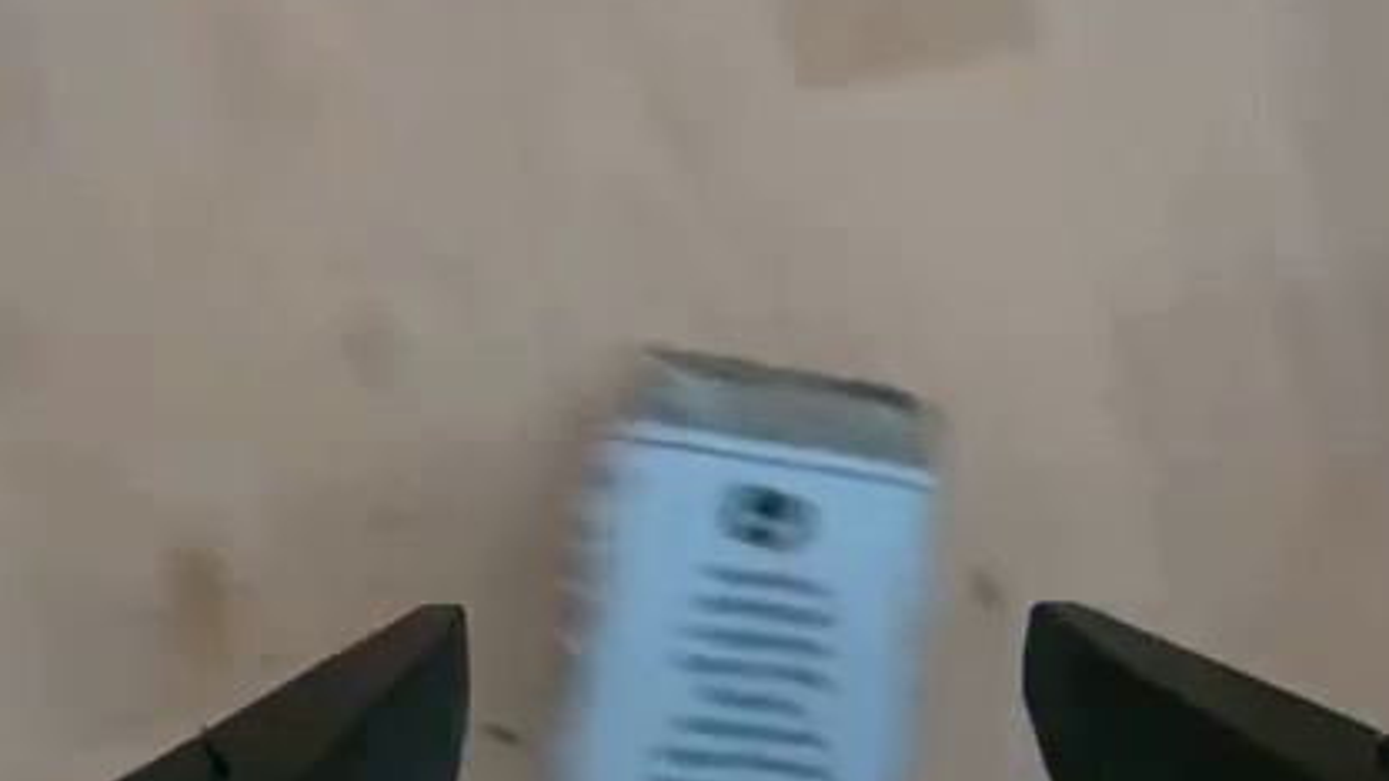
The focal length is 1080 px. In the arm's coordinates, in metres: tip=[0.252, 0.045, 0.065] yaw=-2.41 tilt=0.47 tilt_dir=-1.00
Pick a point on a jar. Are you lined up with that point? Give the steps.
Jar: at (732, 685)
Spot straight below the gripper: (704, 629)
Gap right in the image ≈ 0.003 m
Gap up in the image ≈ -0.007 m
Image right, in the arm's axes = (cos(yaw), sin(yaw)) = (cos(-2.41), sin(-2.41)) = (-0.744, -0.668)
Image up, in the arm's axes = (-sin(yaw), cos(yaw)) = (0.668, -0.744)
Move = gap right × image right + gap up × image up = 0.003 × (-0.744, -0.668) + (-0.007) × (0.668, -0.744) = (-0.007, 0.003) m
New position = tip + move = (0.252, 0.045) + (-0.007, 0.003) = (0.245, 0.048) m
Length of the move = √((-0.007)² + 0.003²) = 0.008 m
Lined up (within 0.02 m)? 0.008 < 0.02, so yes
